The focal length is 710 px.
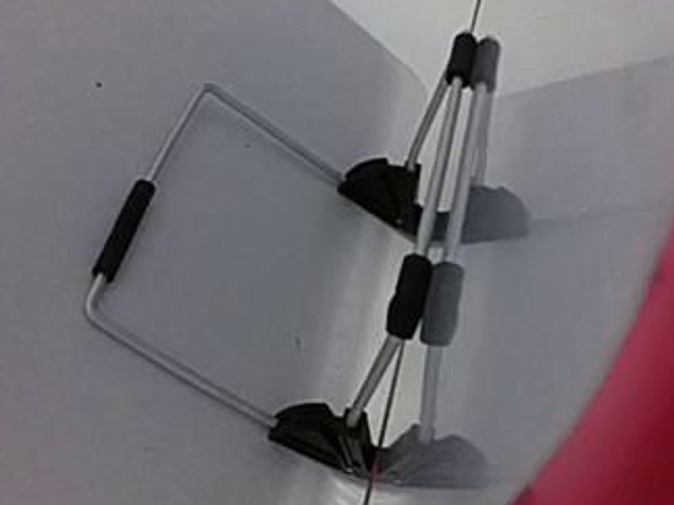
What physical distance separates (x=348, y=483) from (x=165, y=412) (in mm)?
93

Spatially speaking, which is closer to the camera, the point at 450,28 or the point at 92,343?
the point at 92,343

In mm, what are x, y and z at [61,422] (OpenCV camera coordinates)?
(-109, 67, 260)

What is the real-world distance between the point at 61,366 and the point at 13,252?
0.174 ft

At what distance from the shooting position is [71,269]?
292 mm

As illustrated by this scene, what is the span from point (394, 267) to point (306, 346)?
3.30 inches

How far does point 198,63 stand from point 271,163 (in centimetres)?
7.3

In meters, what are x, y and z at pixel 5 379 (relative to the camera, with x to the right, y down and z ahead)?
(-0.130, 0.050, 0.254)

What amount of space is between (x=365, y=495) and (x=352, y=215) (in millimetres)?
159

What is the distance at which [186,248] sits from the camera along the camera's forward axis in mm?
331

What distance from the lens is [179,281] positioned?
321 mm

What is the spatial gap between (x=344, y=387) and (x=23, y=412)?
6.07 inches

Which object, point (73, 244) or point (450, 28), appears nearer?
point (73, 244)

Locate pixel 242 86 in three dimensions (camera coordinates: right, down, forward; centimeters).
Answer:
(-5.6, -9.6, 40.3)

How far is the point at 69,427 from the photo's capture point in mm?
261

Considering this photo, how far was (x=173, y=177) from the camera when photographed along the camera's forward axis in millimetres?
345

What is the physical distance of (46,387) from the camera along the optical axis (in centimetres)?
26.3

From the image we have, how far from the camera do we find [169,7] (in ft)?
1.31

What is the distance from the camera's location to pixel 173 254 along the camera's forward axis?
1.068 feet

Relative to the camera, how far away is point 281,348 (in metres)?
0.33
